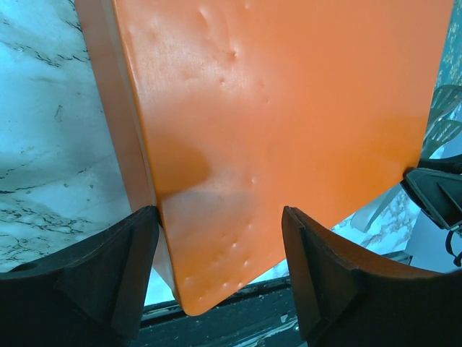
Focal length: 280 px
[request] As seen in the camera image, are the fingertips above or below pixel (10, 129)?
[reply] The fingertips appear below pixel (10, 129) in the camera image.
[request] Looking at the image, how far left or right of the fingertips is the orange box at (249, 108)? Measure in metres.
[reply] About 0.016 m to the right.
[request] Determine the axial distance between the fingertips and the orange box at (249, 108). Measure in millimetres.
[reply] Still 47 mm.
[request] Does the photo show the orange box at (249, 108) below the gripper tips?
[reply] No.
